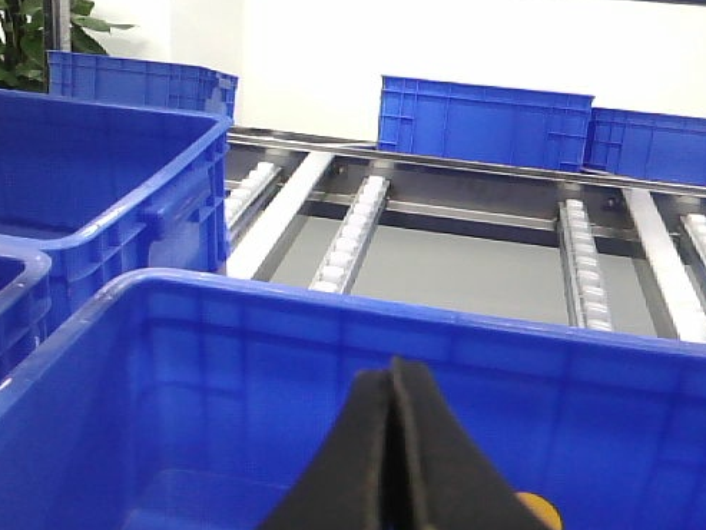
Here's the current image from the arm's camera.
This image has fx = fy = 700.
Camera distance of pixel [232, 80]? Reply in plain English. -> The camera is 214.9cm from pixel [232, 80].
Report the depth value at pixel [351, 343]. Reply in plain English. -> Approximately 44.5cm.
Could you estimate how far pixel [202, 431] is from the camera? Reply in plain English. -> Looks like 50.6cm.
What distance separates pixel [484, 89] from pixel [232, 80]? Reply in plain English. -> Just about 98.4cm.
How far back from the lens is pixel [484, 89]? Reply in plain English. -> Around 142.9cm.
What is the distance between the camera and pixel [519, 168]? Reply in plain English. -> Depth: 110.5cm.
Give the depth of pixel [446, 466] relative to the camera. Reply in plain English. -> Maybe 8.3cm.
